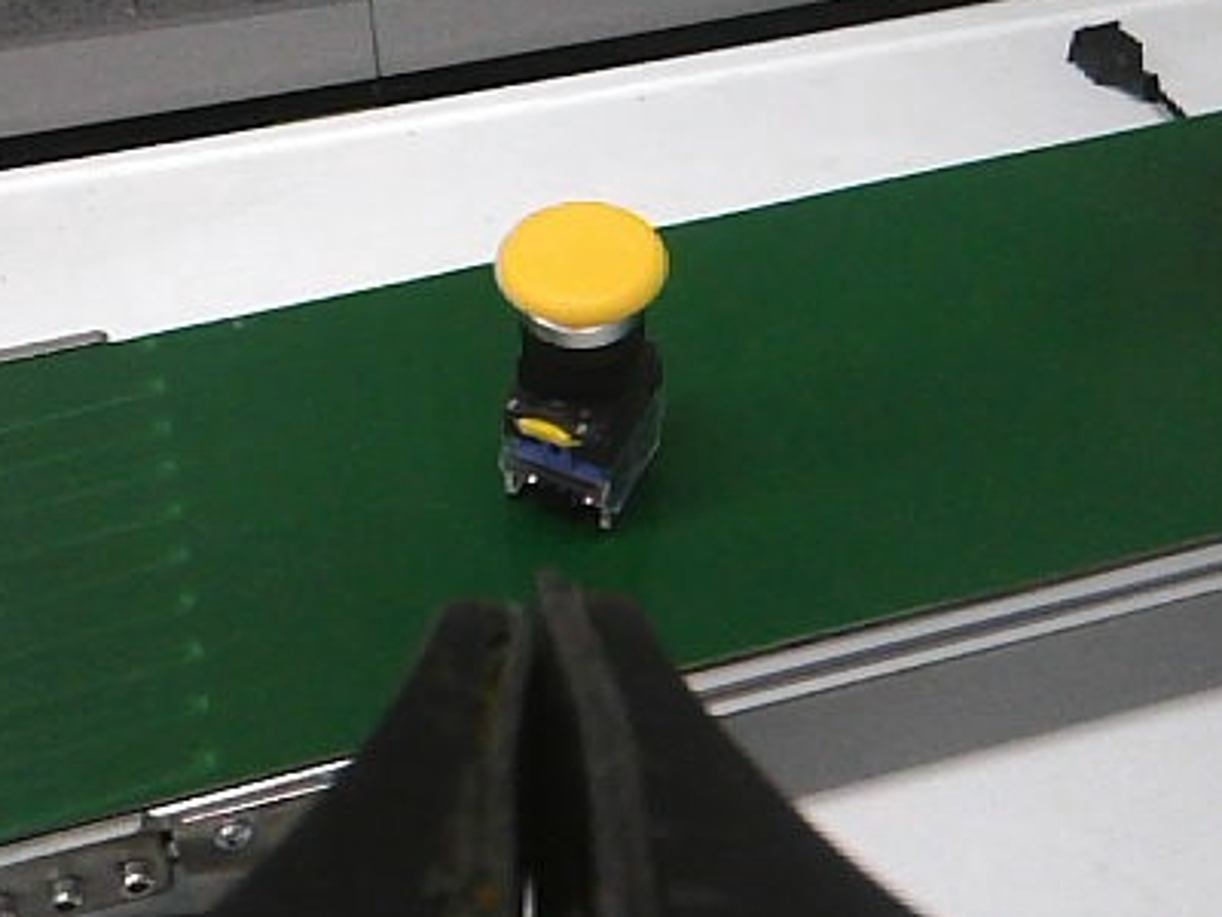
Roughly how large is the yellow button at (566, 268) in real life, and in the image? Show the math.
True size ≈ 3.5 cm
Endpoints: (499, 286), (662, 245)
Size in the image = √((662 − 499)² + (286 − 245)²) = 168 px
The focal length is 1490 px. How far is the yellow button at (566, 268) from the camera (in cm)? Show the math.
Depth = focal length × true size / size in the image = 1490 × 3.5 / 168 = 31.0 cm
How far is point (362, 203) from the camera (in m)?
0.571
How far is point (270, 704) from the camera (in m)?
0.341
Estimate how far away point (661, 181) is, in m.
0.572
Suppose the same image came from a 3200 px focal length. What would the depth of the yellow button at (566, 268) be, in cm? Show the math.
Depth = focal length × true size / size in the image = 3200 × 3.5 / 168 = 66.7 cm
